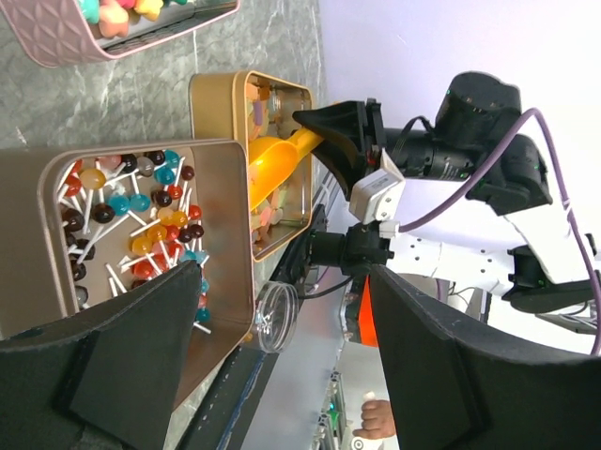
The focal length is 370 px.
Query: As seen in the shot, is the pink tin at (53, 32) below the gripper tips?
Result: No
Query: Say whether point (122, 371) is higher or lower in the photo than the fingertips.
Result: Lower
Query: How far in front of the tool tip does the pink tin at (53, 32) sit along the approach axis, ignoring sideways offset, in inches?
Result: 4.4 in
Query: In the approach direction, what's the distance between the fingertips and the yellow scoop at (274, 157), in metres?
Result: 0.226 m
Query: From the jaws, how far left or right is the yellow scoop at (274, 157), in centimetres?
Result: 2.3 cm to the left
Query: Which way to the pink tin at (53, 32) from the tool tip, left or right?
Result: Left
